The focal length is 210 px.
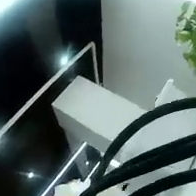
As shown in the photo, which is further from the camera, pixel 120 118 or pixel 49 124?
pixel 49 124

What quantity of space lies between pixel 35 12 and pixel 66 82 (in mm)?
1581

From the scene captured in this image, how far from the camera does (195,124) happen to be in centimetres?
77.5

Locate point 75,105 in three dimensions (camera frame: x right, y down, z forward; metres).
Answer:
(-0.357, 0.119, 3.344)

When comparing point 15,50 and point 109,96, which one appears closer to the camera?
point 15,50

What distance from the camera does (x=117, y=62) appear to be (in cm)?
413.7

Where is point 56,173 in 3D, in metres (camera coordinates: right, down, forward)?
(-1.058, 1.952, 5.146)

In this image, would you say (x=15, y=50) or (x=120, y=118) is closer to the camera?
(x=15, y=50)

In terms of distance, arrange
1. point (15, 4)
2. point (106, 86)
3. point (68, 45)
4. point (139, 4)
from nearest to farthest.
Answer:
point (15, 4) → point (139, 4) → point (68, 45) → point (106, 86)

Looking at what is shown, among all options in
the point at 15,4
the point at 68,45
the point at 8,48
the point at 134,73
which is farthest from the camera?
the point at 134,73

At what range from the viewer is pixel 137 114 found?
10.484 feet

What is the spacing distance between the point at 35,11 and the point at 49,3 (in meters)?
0.253

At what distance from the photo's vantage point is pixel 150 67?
3655 millimetres

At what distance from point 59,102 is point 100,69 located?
5.263 feet

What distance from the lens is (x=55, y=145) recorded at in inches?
180.64

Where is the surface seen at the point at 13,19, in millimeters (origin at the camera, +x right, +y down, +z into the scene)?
(-1026, -983, 2335)

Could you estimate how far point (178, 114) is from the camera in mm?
788

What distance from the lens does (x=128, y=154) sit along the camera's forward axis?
2.334ft

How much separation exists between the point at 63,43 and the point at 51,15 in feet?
1.925

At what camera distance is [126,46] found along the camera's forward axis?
3.654 metres

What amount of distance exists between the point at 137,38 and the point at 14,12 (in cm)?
197.7

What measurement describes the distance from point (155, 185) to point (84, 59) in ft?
12.958

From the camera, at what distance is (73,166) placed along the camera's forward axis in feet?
18.285
